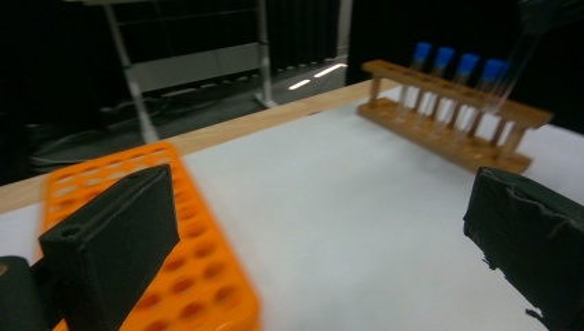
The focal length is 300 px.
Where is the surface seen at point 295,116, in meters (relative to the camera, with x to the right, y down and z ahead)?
(0.006, -0.090, 0.545)

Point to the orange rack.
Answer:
[186, 276]

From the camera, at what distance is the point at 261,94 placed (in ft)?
6.68

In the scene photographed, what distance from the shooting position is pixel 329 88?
2201mm

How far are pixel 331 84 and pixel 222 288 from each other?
7.290 feet

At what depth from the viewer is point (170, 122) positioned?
1806mm

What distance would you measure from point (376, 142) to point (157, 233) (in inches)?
15.34

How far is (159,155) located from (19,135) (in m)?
1.73

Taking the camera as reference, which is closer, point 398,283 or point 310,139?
point 398,283

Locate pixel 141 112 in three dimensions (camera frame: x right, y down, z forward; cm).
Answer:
(-80.3, -28.6, 158.4)

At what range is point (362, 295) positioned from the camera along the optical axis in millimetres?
243

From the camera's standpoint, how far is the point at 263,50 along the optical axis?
5.828 feet

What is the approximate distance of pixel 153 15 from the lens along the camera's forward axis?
1.68 metres

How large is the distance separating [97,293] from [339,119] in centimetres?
45.8

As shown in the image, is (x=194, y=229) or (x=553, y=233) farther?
(x=194, y=229)

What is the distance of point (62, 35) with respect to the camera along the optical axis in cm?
122.8

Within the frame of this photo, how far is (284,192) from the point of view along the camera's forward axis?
0.35 m

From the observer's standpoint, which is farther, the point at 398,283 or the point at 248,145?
the point at 248,145
